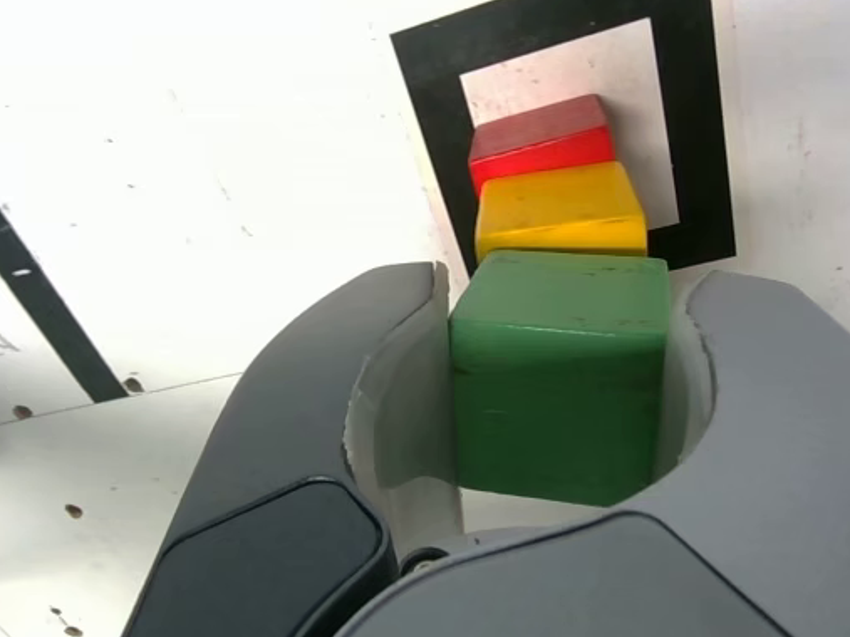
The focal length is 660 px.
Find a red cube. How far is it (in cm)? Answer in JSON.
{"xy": [567, 133], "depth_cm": 18.5}
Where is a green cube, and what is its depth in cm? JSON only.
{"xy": [557, 334], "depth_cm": 11.7}
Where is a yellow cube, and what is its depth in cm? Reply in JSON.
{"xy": [582, 208], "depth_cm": 16.0}
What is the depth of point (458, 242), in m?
0.24
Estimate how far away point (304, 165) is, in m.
0.23
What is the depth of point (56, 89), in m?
0.23
